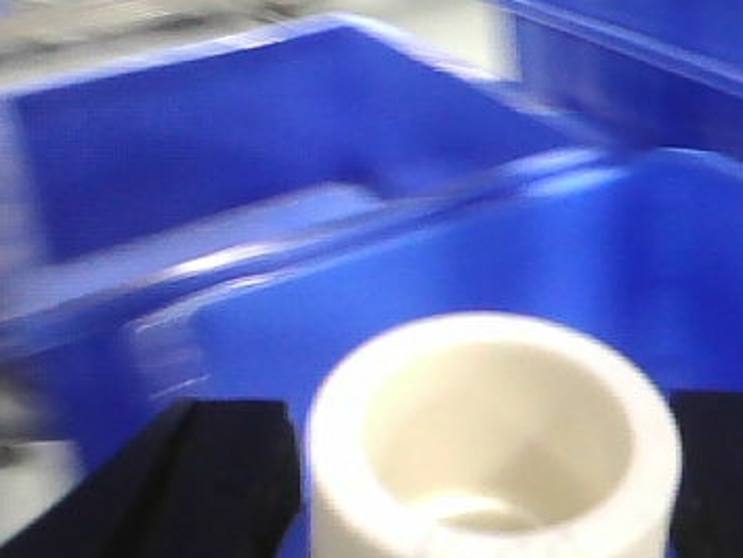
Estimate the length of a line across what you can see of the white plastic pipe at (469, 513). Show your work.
Real size ≈ 3.4 cm
Edge pixels: (309, 513), (672, 513)
Size in the image = 672 − 309 = 363 px
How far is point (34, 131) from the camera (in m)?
0.919
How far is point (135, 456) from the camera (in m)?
0.105
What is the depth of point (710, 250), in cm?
62.0
